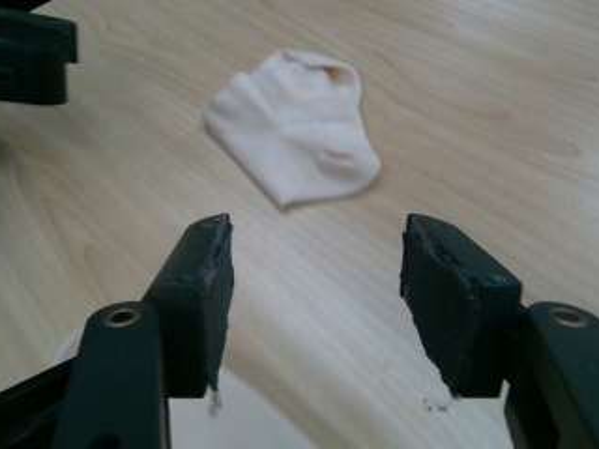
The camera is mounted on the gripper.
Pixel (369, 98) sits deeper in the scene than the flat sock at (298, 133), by 35 mm.
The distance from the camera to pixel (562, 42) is 276 mm.
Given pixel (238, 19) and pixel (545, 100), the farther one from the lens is pixel (238, 19).
